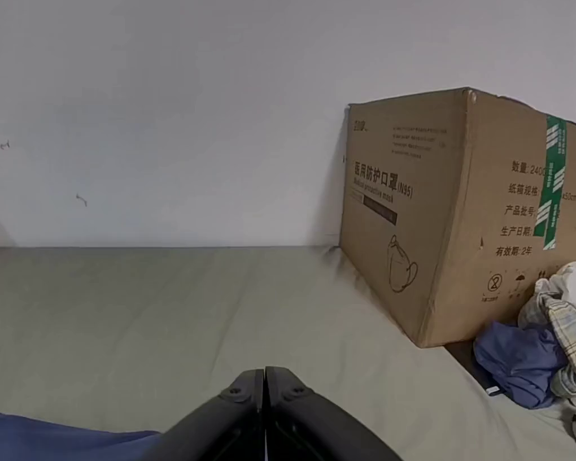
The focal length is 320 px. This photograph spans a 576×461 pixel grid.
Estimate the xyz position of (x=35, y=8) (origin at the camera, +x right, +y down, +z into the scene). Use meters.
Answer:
(-0.896, -0.809, 0.724)

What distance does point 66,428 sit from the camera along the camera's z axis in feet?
1.054

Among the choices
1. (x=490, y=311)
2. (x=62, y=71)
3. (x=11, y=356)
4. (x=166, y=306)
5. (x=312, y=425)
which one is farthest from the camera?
(x=62, y=71)

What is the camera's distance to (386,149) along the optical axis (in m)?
0.767

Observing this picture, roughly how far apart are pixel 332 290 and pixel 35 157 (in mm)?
1103

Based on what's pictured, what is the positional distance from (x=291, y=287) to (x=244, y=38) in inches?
30.86

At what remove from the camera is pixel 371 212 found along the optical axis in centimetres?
86.8

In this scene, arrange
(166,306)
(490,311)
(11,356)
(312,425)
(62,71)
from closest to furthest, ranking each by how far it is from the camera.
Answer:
(312,425) < (11,356) < (490,311) < (166,306) < (62,71)

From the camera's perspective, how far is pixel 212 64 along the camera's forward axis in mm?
920

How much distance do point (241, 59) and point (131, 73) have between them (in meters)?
0.367

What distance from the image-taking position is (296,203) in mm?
1107

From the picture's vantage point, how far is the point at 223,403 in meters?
0.080

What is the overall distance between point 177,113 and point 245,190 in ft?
1.121

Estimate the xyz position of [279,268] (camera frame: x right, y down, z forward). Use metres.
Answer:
(-0.024, 0.110, 0.939)

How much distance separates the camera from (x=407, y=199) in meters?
0.673

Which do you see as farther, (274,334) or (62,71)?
(62,71)

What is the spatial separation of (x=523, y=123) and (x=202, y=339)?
73.7 cm

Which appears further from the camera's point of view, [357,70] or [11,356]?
[357,70]

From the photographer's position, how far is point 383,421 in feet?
1.353

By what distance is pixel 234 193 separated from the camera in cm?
106.1

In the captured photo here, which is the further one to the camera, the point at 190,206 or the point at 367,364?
the point at 190,206

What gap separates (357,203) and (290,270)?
11.66 inches

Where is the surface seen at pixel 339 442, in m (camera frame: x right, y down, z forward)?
(0.013, 0.049, 0.064)
